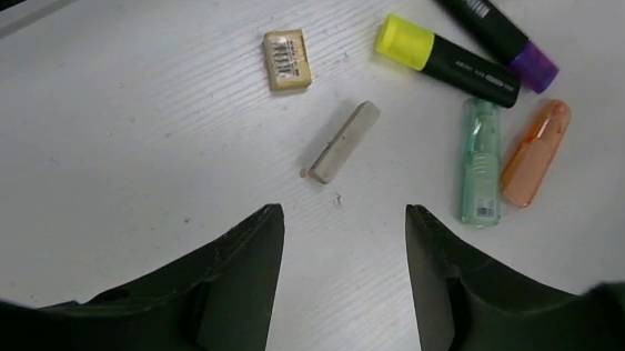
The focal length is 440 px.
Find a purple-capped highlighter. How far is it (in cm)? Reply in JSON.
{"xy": [494, 29], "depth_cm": 29.2}
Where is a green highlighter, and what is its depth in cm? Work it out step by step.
Position in the image: (480, 162)
Edges: (480, 99), (480, 227)
Span in the image = 227 - 99 = 128 px
Actual span ~ 8.5 cm
Depth = focal length * actual span / span in the image = 440 * 8.5 / 128 = 29.2 cm
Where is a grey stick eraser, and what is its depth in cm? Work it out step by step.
Position in the image: (344, 141)
Edges: (316, 180), (375, 104)
Span in the image = sqrt((375 - 316)**2 + (180 - 104)**2) = 96 px
Actual span ~ 5.7 cm
Depth = focal length * actual span / span in the image = 440 * 5.7 / 96 = 26.1 cm
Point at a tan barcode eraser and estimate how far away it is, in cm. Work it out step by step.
Position in the image: (286, 59)
Edges: (280, 31), (292, 90)
Span in the image = sqrt((292 - 280)**2 + (90 - 31)**2) = 60 px
Actual span ~ 3.4 cm
Depth = focal length * actual span / span in the image = 440 * 3.4 / 60 = 24.9 cm
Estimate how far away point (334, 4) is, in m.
0.275
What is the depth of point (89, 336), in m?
0.046
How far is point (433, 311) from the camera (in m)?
0.095
